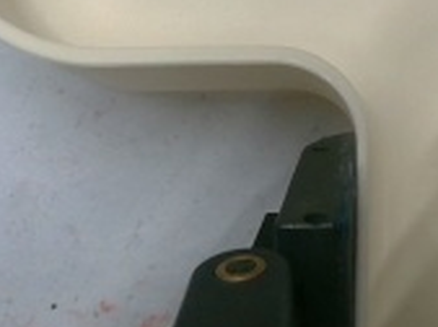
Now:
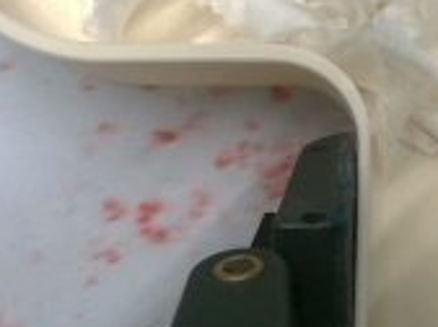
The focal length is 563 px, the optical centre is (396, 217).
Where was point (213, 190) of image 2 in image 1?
out of view
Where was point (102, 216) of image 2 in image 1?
out of view
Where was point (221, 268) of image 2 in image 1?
on the gripper
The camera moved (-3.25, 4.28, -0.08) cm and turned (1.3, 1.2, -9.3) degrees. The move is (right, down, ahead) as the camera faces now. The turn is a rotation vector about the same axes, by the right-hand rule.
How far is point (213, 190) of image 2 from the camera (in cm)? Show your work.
Same point in image 1: out of view, so can't triangulate
Estimated depth ≈ 10.8 cm
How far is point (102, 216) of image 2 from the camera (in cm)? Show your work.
Same point in image 1: out of view, so can't triangulate
Estimated depth ≈ 10.7 cm
